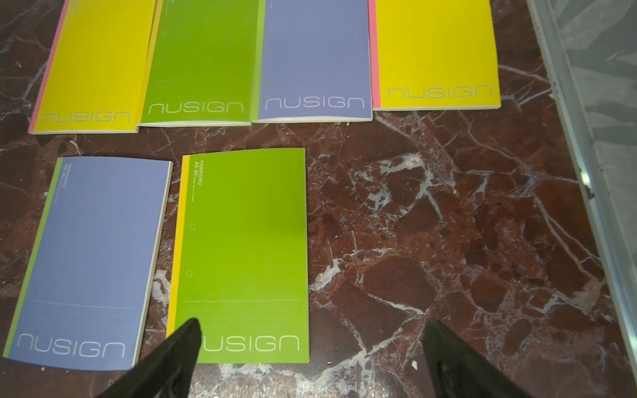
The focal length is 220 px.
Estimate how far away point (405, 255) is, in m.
0.240
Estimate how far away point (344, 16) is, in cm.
29.8
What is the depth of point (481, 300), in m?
0.228
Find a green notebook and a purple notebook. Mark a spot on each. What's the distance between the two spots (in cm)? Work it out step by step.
Green notebook: at (240, 263), depth ≈ 24.4 cm
Purple notebook: at (315, 86), depth ≈ 27.7 cm
Gap in the image plane ≈ 21.2 cm
Depth gap = 27.7 − 24.4 = 3.3 cm
Straight-line distance = √(gap in the image plane² + depth gap²) = √(21.2² + 3.3²) = 21.5 cm
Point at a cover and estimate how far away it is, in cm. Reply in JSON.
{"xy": [78, 322], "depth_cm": 24.2}
